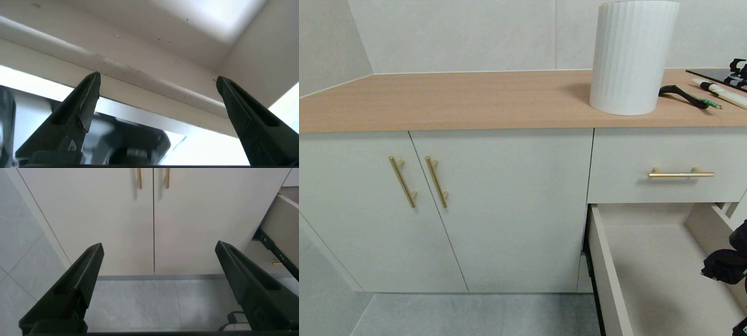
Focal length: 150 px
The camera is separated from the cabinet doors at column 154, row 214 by 53 cm.
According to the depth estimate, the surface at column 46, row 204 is 49 cm from the camera.
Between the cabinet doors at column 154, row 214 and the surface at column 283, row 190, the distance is 43 cm.
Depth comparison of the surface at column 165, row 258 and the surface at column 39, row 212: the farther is the surface at column 165, row 258.
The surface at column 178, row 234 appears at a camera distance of 59 cm.
